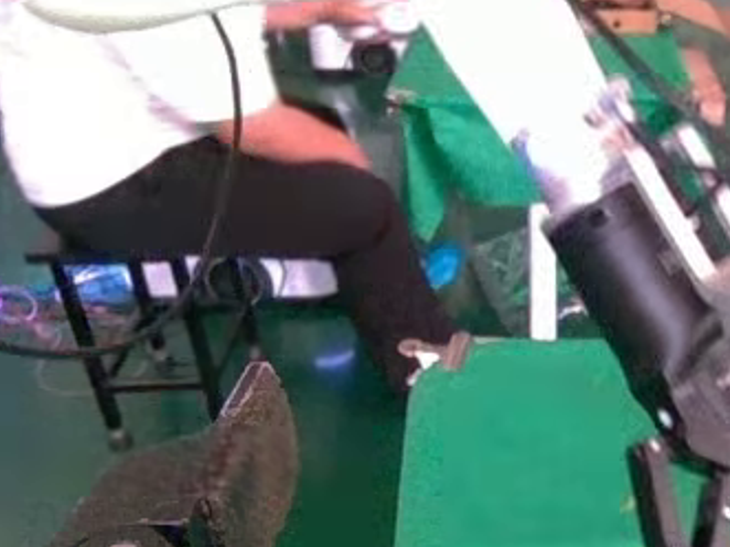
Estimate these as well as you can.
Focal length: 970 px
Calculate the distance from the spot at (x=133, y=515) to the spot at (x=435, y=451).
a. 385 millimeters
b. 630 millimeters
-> b. 630 millimeters
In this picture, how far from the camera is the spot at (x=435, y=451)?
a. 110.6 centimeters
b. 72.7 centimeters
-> b. 72.7 centimeters
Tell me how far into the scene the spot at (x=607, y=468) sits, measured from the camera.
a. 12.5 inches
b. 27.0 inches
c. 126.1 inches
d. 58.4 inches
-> b. 27.0 inches
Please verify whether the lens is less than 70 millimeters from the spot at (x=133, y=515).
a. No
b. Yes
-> a. No
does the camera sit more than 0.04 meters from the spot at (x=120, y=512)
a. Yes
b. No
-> a. Yes
